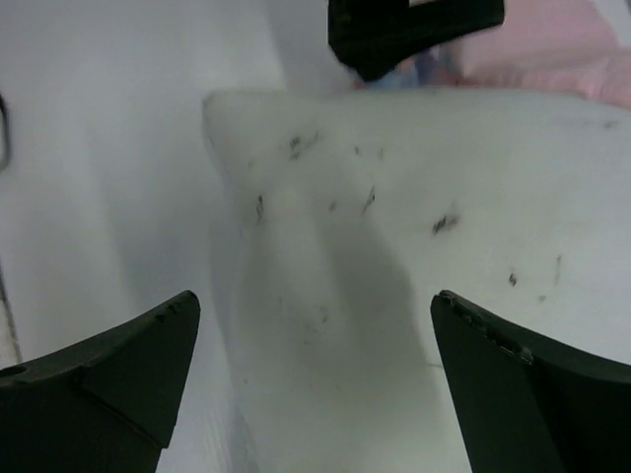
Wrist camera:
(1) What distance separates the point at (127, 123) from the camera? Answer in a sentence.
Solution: In camera coordinates, the point at (127, 123) has a depth of 0.337 m.
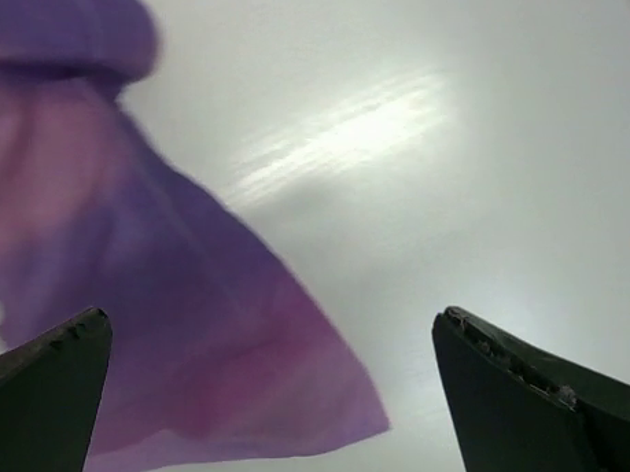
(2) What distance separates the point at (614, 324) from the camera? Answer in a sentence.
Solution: In camera coordinates, the point at (614, 324) has a depth of 0.328 m.
